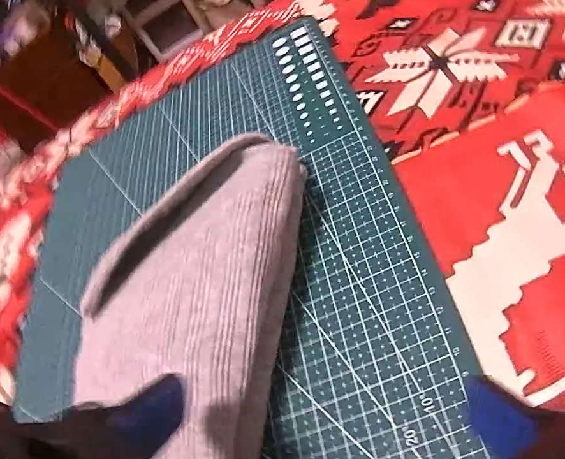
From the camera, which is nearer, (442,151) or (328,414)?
(328,414)

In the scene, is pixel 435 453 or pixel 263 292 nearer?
pixel 435 453

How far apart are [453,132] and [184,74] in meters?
0.313

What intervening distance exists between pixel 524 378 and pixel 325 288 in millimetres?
100

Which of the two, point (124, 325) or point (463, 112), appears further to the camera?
point (463, 112)

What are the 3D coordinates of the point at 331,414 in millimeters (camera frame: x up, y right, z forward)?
(-75, 19, 181)

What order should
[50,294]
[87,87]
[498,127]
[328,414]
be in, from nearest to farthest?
[328,414], [498,127], [50,294], [87,87]

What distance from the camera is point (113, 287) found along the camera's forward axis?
0.753 feet

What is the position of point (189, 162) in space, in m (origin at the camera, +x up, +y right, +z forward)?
(0.050, -0.070, 0.346)

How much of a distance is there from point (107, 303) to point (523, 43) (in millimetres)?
286

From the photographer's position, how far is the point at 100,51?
1.599m

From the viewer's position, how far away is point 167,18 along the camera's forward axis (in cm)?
178.5

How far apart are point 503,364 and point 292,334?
9.5cm

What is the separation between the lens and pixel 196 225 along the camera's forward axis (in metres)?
0.219

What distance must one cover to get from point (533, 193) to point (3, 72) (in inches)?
74.73

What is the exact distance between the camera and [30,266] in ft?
1.271

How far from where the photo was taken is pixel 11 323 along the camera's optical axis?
1.154 feet

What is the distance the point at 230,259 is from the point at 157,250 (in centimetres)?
4.5

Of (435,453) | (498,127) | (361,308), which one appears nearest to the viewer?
(435,453)

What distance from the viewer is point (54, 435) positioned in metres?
0.070

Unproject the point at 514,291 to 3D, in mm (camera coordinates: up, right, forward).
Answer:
(-24, 93, 174)

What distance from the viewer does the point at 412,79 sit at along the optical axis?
28.2cm

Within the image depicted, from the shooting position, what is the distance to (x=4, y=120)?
167.4 centimetres
